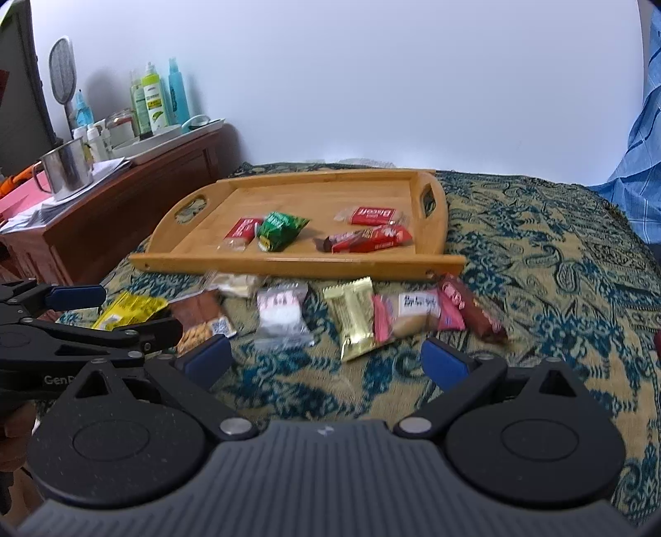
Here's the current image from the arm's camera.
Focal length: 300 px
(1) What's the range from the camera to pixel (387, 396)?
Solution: approx. 187 mm
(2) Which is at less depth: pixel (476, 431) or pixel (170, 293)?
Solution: pixel (476, 431)
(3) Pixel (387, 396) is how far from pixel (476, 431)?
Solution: approx. 146 mm
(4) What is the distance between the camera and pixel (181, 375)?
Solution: approx. 76 mm
